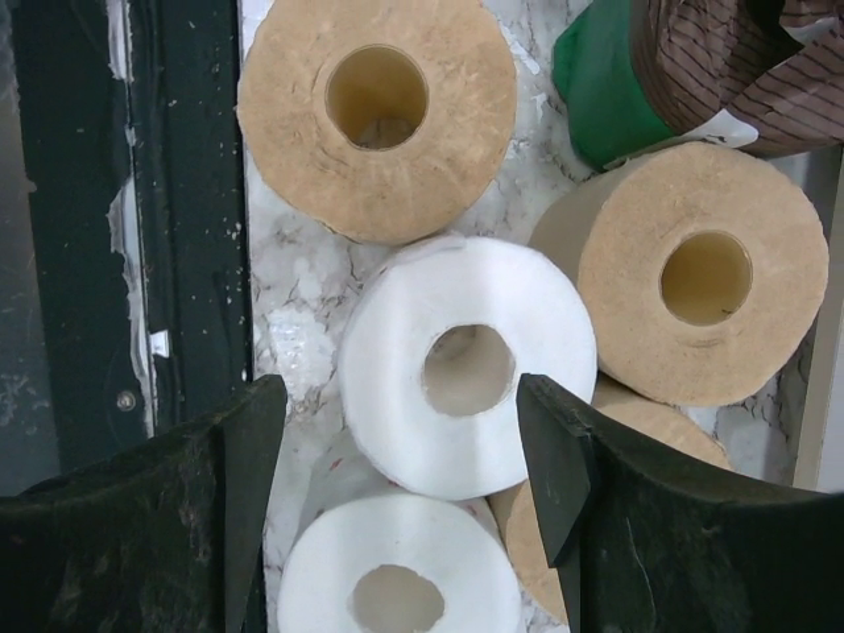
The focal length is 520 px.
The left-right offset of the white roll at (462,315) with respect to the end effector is 0.02m to the right.
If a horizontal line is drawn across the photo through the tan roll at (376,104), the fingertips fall below it.
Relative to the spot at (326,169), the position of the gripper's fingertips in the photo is lower.
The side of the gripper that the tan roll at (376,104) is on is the left.
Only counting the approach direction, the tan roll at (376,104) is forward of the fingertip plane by 0.17m.
